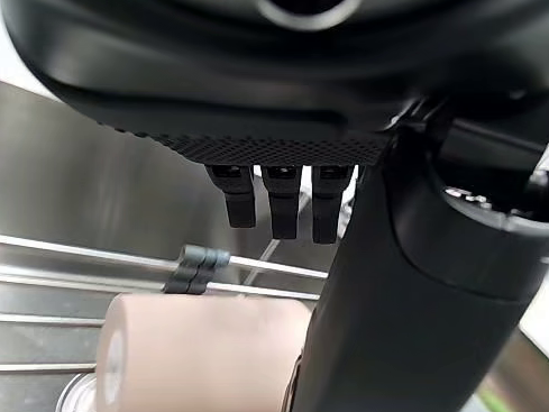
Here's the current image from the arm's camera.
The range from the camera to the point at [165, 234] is 42.4 cm.
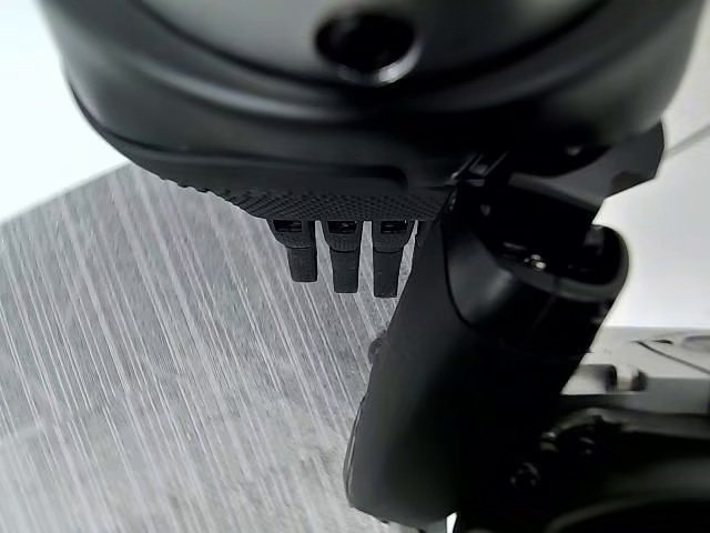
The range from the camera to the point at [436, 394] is 7.3 cm.
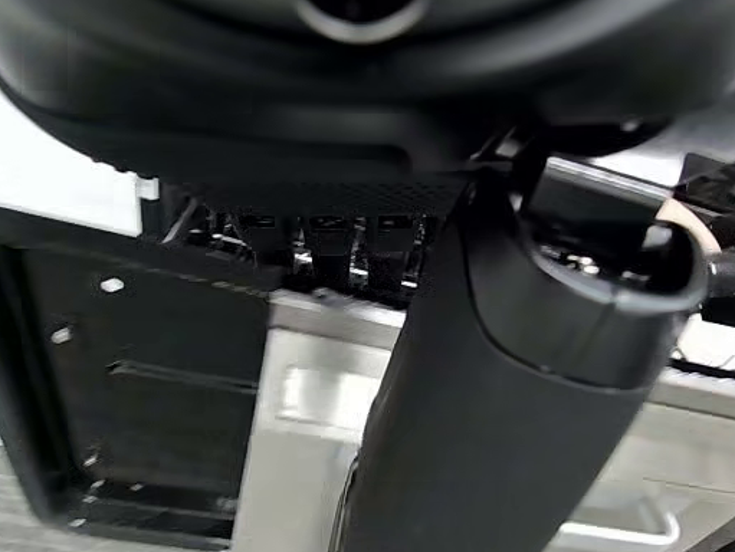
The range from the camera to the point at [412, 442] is 8.7 cm.
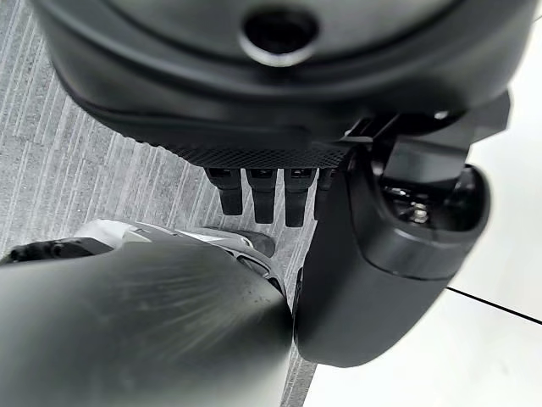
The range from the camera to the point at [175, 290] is 6.6 cm.
